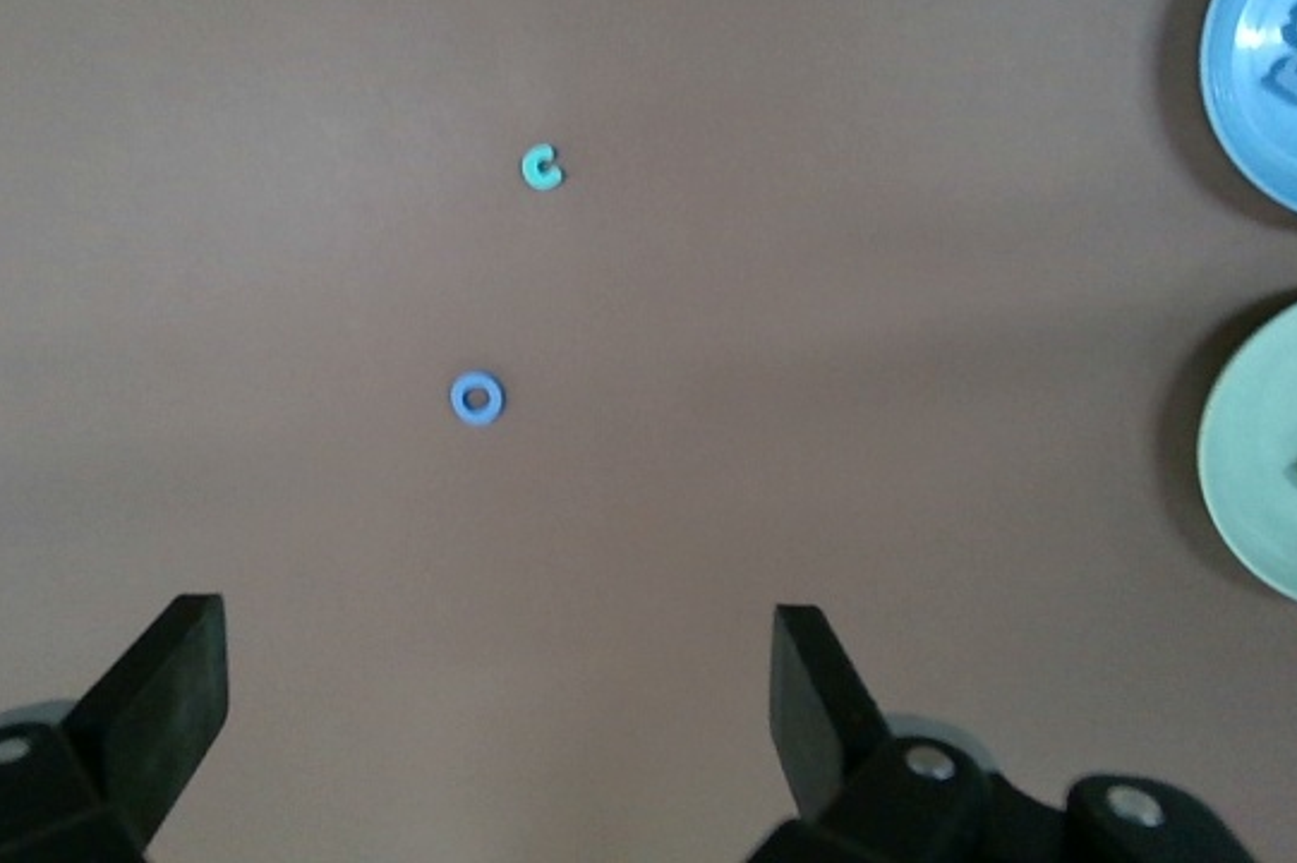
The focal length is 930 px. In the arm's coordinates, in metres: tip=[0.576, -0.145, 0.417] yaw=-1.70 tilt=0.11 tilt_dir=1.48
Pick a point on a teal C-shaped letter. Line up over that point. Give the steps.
Teal C-shaped letter: pixel (545, 166)
Spot straight below the gripper: (614, 334)
Error right in the image ≈ -0.040 m
Error up in the image ≈ 0.106 m
Image right, in the arm's axes = (cos(yaw), sin(yaw)) = (cos(-1.70), sin(-1.70)) = (-0.129, -0.992)
Image up, in the arm's axes = (-sin(yaw), cos(yaw)) = (0.992, -0.129)
Move = error right * image right + error up * image up = -0.040 * (-0.129, -0.992) + 0.106 * (0.992, -0.129) = (0.110, 0.026) m
New position = tip + move = (0.576, -0.145) + (0.110, 0.026) = (0.686, -0.119) m
Distance to move = sqrt(0.110^2 + 0.026^2) = 0.113 m
Lined up already (within 0.02 m)? 0.113 >= 0.02, so no
